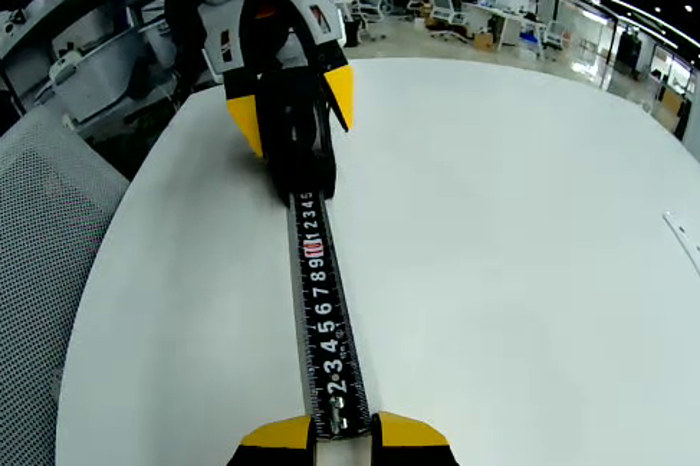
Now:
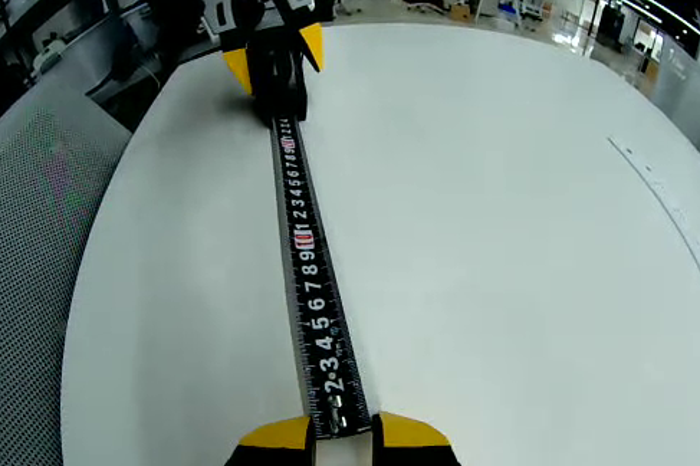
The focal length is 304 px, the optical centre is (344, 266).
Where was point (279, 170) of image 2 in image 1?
[296, 287]
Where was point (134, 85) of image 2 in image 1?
[150, 106]
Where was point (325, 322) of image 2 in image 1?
moved
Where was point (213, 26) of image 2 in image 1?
[215, 63]
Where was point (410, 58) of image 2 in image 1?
[453, 109]
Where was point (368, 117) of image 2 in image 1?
[411, 202]
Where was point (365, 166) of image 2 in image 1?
[409, 287]
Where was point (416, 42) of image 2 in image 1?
[456, 86]
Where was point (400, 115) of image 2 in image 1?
[450, 201]
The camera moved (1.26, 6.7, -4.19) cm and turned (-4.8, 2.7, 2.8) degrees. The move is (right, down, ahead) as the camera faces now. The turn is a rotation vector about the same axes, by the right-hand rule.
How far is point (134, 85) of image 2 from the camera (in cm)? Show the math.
Same point in image 1: (150, 106)
Lens distortion: too large to triangulate
Depth by eye ≈ 80.0 cm
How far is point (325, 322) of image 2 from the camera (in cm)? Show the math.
Same point in image 1: it moved, so can't triangulate
Depth by eye ≈ 14.2 cm
